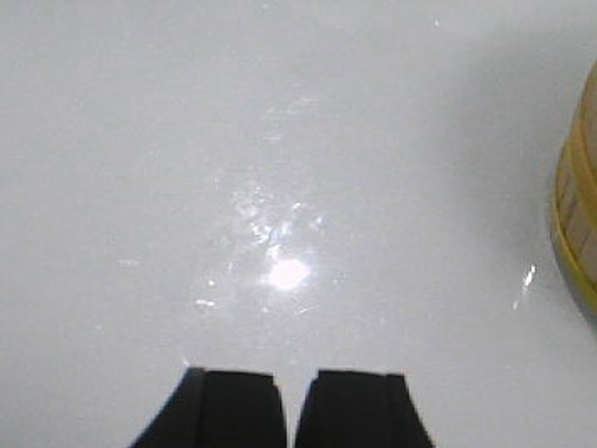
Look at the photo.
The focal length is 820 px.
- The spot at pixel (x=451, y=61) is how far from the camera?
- about 0.560 m
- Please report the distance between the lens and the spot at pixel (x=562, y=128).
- about 0.522 m
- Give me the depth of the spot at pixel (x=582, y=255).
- about 0.441 m
